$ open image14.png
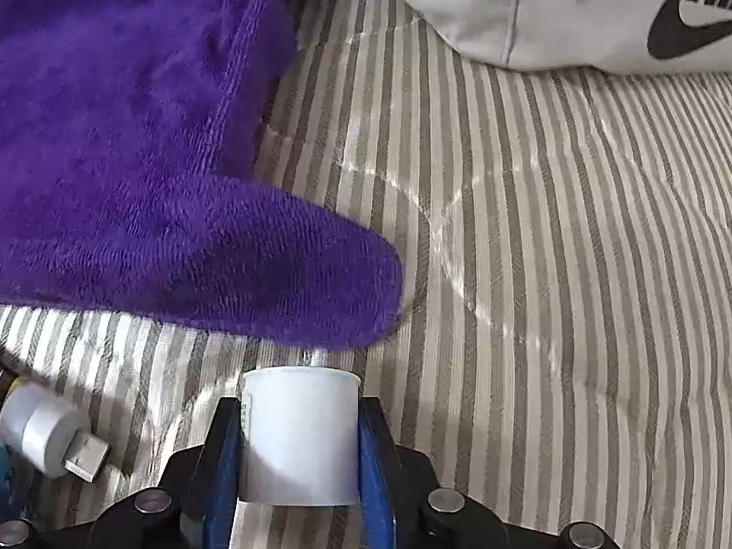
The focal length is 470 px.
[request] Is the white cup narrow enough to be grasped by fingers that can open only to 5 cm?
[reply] yes
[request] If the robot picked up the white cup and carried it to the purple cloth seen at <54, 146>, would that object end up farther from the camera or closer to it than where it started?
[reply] farther
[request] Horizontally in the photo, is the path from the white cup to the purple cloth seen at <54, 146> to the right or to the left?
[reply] left
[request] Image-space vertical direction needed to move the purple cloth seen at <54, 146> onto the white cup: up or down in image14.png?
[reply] down
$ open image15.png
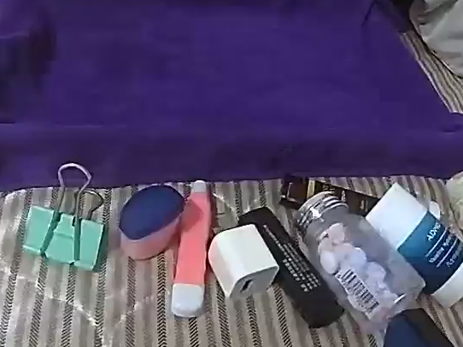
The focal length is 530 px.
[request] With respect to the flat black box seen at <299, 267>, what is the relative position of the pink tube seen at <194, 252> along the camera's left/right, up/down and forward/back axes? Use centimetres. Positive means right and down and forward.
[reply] (-6, -1, +0)
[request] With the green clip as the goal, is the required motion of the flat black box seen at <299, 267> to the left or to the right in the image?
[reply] left
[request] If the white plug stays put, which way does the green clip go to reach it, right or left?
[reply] right
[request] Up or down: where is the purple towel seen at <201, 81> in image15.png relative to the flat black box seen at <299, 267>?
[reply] up
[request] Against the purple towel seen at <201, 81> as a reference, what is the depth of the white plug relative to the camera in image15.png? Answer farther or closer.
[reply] closer
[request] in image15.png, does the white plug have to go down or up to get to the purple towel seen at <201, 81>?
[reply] up
